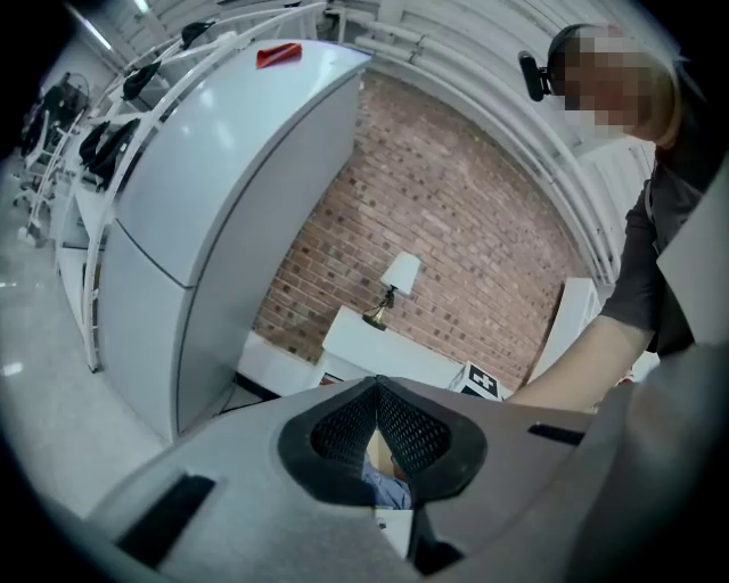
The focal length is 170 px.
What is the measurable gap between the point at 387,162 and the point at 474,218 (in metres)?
0.650

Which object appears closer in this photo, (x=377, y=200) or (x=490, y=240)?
(x=377, y=200)

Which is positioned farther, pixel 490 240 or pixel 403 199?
pixel 490 240

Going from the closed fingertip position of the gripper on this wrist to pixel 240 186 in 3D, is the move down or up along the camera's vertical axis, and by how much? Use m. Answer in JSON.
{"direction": "up", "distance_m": 0.286}

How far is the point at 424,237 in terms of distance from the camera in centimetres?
93.6

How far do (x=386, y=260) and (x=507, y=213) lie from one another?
3.331 feet

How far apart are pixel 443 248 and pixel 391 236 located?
0.327 m

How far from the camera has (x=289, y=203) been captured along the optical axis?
553 mm

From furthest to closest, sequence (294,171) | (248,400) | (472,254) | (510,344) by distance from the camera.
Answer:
1. (510,344)
2. (472,254)
3. (248,400)
4. (294,171)

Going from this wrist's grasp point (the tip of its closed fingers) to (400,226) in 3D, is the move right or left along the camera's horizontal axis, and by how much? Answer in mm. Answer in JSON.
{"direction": "right", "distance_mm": 178}

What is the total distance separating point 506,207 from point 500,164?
387 mm

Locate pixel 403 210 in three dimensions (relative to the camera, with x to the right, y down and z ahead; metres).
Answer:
(0.208, -0.466, 0.909)

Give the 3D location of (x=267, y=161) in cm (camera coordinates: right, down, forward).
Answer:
(-24.1, -31.8, 32.2)

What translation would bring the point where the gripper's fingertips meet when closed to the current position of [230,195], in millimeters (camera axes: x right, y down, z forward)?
(-296, -259, 170)

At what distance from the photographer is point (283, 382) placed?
0.856m

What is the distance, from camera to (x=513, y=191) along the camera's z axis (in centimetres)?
99.2

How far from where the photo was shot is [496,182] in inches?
38.12

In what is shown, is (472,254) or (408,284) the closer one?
(408,284)

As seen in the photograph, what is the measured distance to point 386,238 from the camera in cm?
91.2

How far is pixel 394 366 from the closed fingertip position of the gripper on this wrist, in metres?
0.354

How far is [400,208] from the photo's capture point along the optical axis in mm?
907

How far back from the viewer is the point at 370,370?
0.337m

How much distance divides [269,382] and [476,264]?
1.443 meters

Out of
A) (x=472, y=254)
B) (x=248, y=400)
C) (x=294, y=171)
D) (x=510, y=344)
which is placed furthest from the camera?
(x=510, y=344)

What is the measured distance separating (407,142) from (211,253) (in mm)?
1197

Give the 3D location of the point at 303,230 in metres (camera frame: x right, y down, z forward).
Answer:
(-0.336, -0.328, 0.855)

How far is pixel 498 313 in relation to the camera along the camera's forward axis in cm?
104.2
